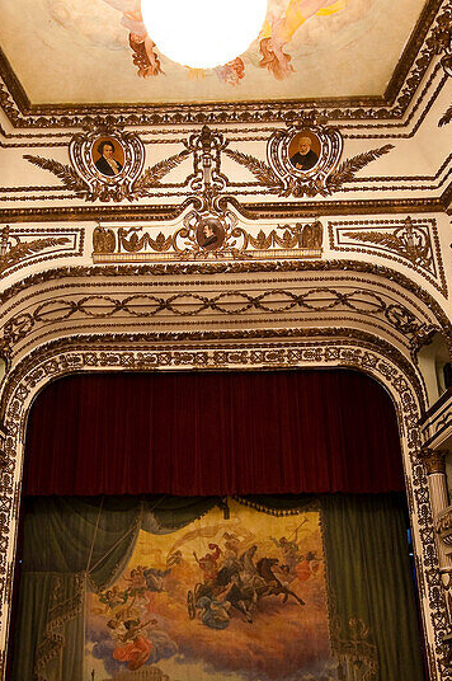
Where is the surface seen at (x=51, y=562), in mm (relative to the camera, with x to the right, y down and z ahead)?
(-4151, 5280, 17797)

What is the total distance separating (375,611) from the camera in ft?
57.0

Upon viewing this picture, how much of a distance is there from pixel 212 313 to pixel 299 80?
5.41 meters

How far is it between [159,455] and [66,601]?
4020 mm

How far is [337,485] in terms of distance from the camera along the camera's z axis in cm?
1772

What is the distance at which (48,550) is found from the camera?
17.9m

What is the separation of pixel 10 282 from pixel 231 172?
5046 millimetres

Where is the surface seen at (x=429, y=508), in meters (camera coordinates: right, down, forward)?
(4.50, 3.74, 16.81)

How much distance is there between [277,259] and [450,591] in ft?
25.2

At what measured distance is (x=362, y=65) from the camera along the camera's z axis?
15.2 m

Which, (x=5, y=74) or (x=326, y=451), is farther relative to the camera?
(x=326, y=451)

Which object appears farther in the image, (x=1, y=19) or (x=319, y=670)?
(x=319, y=670)

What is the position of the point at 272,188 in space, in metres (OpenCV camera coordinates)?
(0.94, -3.05, 16.14)

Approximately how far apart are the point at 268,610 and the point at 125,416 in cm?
575

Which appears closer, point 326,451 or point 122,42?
point 122,42

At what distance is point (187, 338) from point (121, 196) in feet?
13.7

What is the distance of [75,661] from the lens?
55.0ft

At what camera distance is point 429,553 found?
53.9ft

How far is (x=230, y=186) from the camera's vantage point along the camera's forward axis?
16.1 metres

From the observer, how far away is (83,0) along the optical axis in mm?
13888

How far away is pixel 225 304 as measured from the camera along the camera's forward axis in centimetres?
1766
